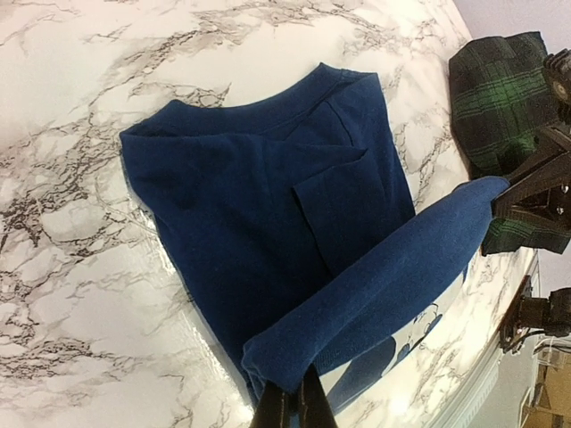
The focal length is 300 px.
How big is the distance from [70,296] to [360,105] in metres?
0.268

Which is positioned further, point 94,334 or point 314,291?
point 314,291

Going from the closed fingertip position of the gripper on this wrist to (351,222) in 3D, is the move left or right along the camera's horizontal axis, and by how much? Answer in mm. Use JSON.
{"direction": "right", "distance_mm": 47}

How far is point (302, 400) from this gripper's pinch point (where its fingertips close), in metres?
0.025

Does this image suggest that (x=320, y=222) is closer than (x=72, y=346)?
No

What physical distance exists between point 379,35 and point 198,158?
271 mm

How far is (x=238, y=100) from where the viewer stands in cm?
20.4

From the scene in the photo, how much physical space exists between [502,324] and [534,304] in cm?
9.4

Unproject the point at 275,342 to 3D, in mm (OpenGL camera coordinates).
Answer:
(-5, -39, -90)

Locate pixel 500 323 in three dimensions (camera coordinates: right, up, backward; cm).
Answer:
(36.7, -18.1, -42.0)

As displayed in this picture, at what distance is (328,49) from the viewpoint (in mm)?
255

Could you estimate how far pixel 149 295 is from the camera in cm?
16.4

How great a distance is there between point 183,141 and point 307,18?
18.2 centimetres

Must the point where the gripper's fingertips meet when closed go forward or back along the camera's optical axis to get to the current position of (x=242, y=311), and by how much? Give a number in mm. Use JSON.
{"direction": "forward", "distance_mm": 93}

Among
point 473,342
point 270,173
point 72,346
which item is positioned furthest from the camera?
point 473,342

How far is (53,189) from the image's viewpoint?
0.138 m

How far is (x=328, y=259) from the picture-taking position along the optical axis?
0.723 feet

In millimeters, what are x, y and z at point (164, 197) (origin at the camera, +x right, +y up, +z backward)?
(-76, 14, -170)

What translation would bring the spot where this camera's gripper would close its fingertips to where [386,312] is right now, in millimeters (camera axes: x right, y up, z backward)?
(40, 13, -29)

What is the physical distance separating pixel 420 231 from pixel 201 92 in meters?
0.165

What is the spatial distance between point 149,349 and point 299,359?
0.123 meters

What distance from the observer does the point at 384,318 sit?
0.121m

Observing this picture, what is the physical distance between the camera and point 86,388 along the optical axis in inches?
5.33

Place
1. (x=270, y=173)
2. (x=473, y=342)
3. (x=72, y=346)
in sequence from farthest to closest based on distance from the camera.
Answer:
1. (x=473, y=342)
2. (x=270, y=173)
3. (x=72, y=346)

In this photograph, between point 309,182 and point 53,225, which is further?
point 309,182

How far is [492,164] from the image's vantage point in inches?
13.24

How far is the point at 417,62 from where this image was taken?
33.6 cm
